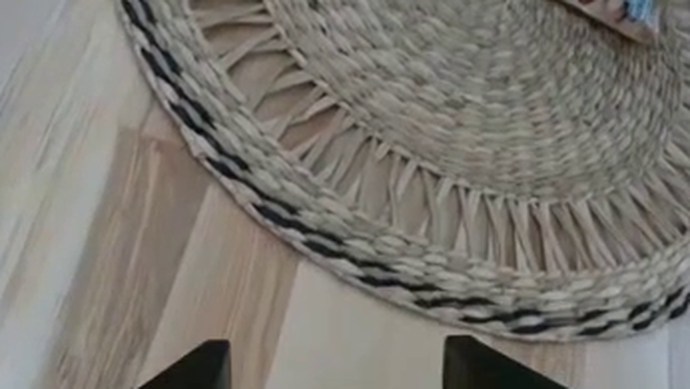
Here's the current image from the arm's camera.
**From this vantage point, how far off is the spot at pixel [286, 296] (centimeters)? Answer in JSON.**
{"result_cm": 23.4}

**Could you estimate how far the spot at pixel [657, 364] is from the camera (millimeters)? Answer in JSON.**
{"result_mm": 287}

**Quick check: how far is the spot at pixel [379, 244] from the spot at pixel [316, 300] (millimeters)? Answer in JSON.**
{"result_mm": 36}

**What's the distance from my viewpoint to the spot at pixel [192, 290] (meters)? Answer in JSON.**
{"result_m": 0.221}

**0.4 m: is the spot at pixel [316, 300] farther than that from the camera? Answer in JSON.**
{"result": false}

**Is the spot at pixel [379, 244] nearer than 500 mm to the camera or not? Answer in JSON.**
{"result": true}

